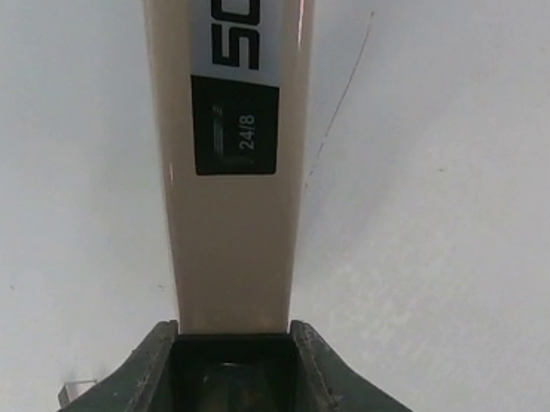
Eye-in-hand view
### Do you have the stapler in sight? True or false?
True.

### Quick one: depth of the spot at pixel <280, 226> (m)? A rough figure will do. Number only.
0.10

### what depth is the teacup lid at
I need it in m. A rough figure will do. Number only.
No teacup lid in view.

